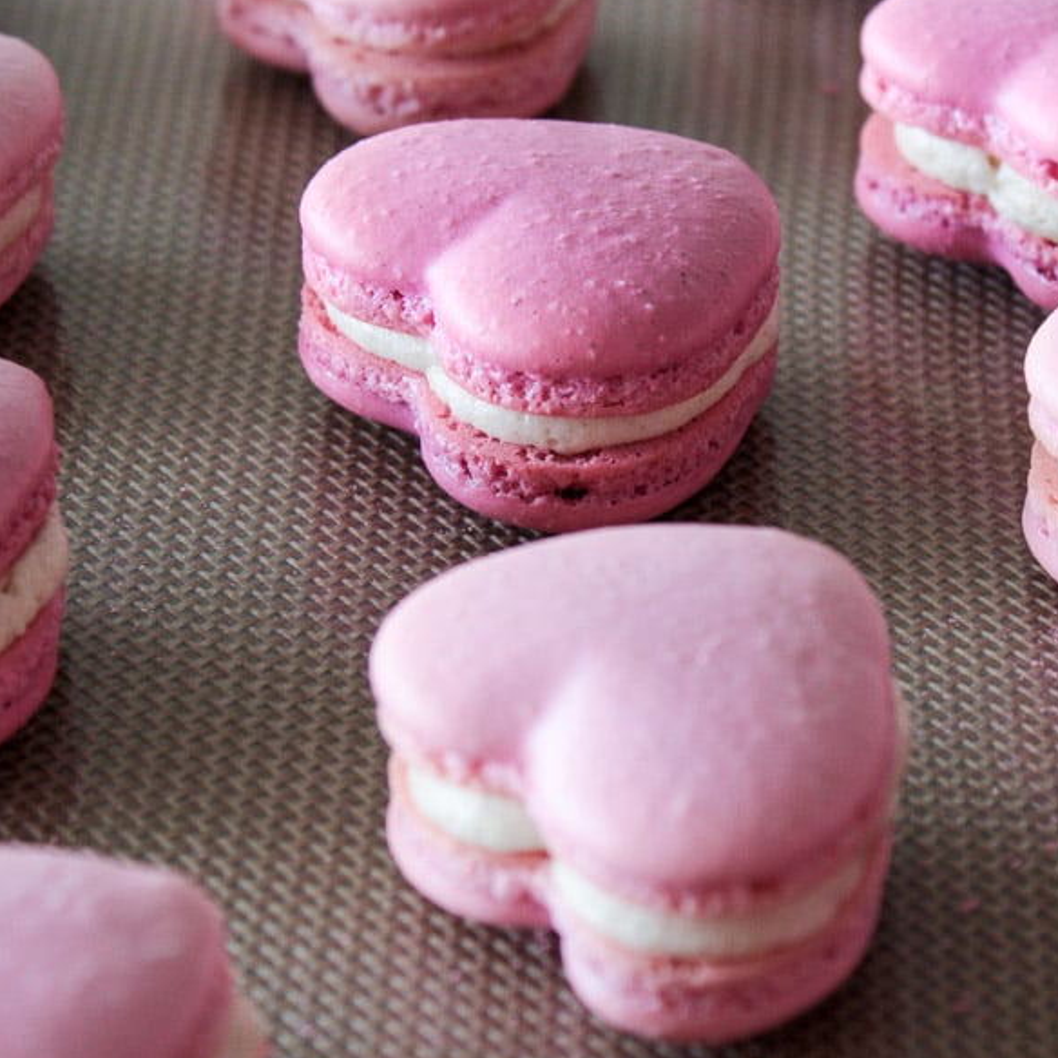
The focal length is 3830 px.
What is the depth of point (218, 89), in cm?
38.5
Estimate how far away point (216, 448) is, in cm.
34.1
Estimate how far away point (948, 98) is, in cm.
34.9
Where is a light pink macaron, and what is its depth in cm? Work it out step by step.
Location: (653, 765)
Opposite edges: (406, 598), (875, 912)
Size in the image = √((875 - 406)² + (912 - 598)²) = 564 px
True size ≈ 4.2 cm
Distance from the camera = focal length · true size / size in the image = 3830 · 4.2 / 564 = 28.5 cm
